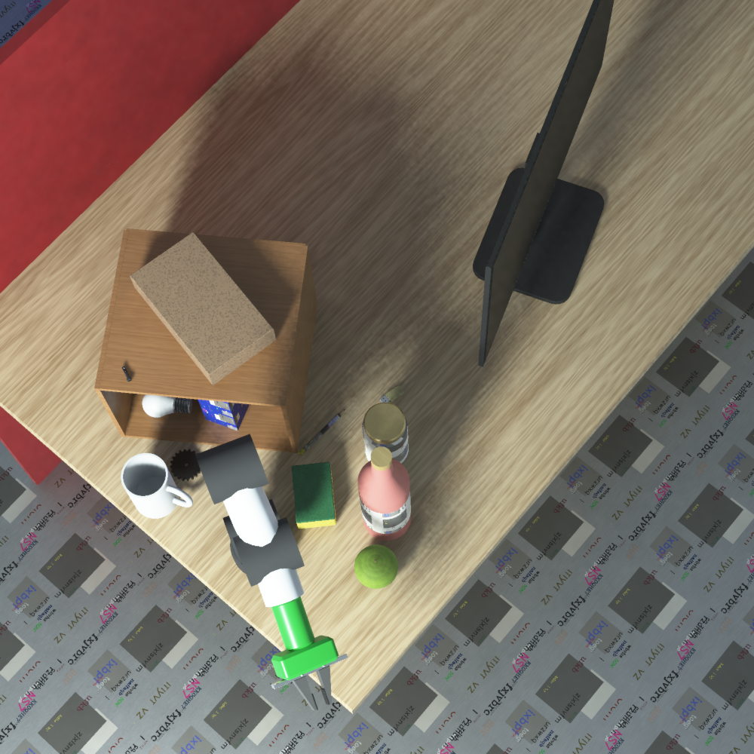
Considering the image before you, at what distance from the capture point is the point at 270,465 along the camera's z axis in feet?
8.18

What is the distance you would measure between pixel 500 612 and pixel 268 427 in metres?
0.84

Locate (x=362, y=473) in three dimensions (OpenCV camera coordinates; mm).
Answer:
(-21, 139, 2274)

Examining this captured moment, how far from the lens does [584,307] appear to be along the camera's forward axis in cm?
257.6

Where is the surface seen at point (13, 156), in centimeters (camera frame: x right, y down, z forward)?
(-55.3, -33.6, 238.8)

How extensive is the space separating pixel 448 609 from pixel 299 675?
1.01 metres

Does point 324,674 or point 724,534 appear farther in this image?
point 724,534

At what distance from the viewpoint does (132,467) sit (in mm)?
2411

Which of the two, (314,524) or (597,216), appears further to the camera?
(597,216)

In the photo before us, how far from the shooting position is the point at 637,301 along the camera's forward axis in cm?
257.6

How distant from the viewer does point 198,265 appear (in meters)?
2.34

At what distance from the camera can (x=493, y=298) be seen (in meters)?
2.25

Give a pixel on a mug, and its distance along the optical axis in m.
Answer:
(152, 486), 2.484 m

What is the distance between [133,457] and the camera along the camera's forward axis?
2389mm

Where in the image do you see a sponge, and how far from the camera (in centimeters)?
(314,495), 243.5 centimeters

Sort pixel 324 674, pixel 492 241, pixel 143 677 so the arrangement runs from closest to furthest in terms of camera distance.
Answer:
pixel 324 674 → pixel 492 241 → pixel 143 677

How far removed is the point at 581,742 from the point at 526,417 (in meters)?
0.84

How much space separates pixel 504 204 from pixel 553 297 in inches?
7.41

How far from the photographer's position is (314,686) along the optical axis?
3.08m
